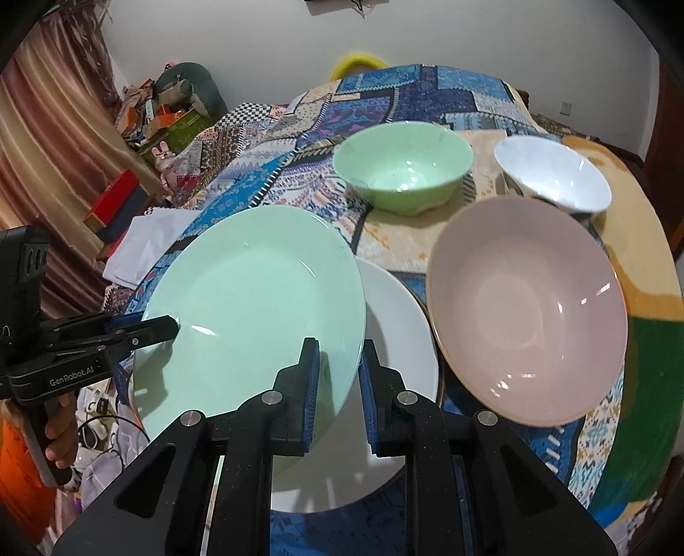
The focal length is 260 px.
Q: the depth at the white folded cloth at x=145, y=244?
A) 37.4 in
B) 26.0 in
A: B
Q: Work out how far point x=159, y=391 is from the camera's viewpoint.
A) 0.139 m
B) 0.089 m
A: A
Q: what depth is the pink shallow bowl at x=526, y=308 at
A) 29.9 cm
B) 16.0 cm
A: B
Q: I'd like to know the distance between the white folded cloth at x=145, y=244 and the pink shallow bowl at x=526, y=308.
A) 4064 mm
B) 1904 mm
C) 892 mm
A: C
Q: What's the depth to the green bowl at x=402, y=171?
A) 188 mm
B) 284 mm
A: B
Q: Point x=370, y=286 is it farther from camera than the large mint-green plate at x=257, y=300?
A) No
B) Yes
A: B
